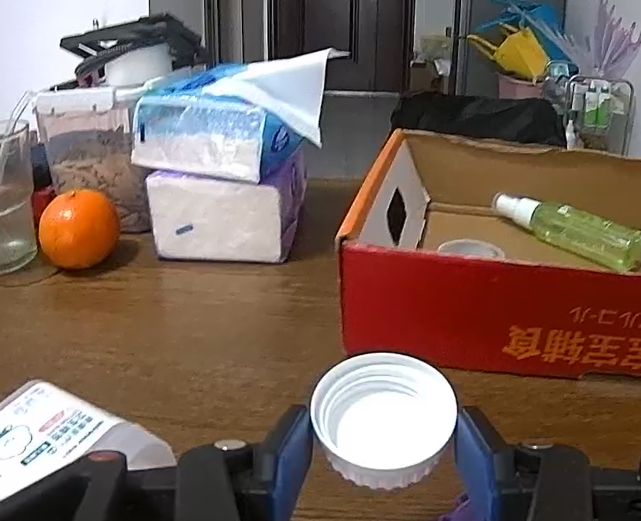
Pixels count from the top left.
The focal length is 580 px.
What's the z-distance of the white bottle cap at (384,418) from the camera in centimetres? Roughly 15.1 cm from the viewpoint.
What's the z-distance of the white jar at (39,446) from the camera in centimetres? Roughly 19.8 cm from the viewpoint.
What's the z-distance of the green spray bottle at (566,219) from the camera in centimetres? Roughly 41.9 cm from the viewpoint.
What's the z-distance of pixel (634,222) from the camera in centimetres? Roughly 45.5 cm from the viewpoint.
What's the z-distance of pixel (589,289) from the camera in centimetres? Roughly 25.9 cm from the viewpoint.
What's the z-distance of the red cardboard box at (605,326) from the camera in centimetres? Roughly 26.7 cm from the viewpoint.
What's the camera's distance to pixel (91,46) in centimetres? Roughly 44.3 cm from the viewpoint.
From this vantage point, how far off is pixel (22,170) in centimetres? About 41.1 cm.
